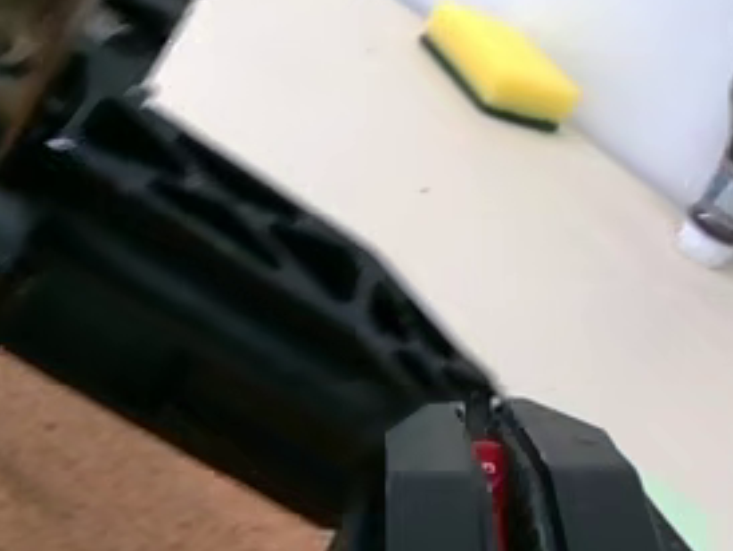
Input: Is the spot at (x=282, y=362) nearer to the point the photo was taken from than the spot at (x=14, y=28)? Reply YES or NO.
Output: NO.
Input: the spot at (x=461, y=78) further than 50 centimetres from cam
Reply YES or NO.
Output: YES.
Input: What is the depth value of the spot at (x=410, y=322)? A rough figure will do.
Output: 13 centimetres.
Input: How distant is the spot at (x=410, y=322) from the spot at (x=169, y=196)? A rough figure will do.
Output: 3 centimetres.
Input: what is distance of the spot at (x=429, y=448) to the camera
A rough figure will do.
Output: 8 centimetres.
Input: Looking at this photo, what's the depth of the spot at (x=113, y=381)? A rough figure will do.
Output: 12 centimetres.
